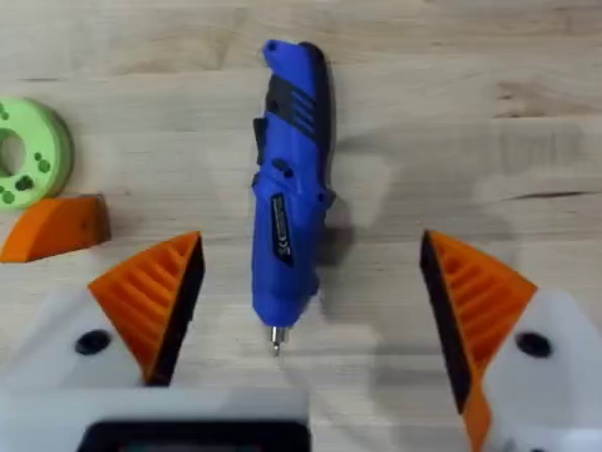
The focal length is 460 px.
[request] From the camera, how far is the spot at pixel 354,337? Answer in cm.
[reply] 36.3 centimetres
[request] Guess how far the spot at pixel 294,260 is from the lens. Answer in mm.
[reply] 318 millimetres
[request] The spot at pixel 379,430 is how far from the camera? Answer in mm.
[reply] 367 millimetres
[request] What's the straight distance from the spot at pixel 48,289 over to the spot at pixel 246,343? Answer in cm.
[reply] 17.1 centimetres
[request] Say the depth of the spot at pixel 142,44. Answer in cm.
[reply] 35.7 centimetres
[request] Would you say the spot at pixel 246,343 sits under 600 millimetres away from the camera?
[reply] Yes
